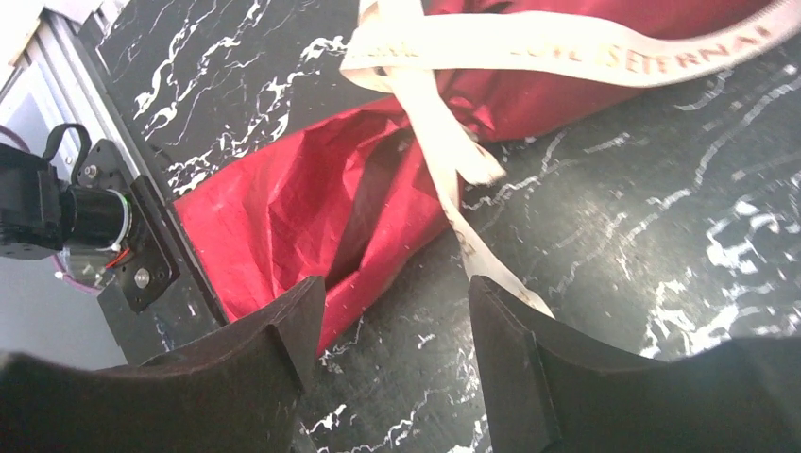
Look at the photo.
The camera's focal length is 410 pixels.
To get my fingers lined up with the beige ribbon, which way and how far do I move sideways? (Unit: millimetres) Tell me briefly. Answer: Around 14 mm right.
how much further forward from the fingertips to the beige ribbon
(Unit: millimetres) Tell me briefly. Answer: 129 mm more.
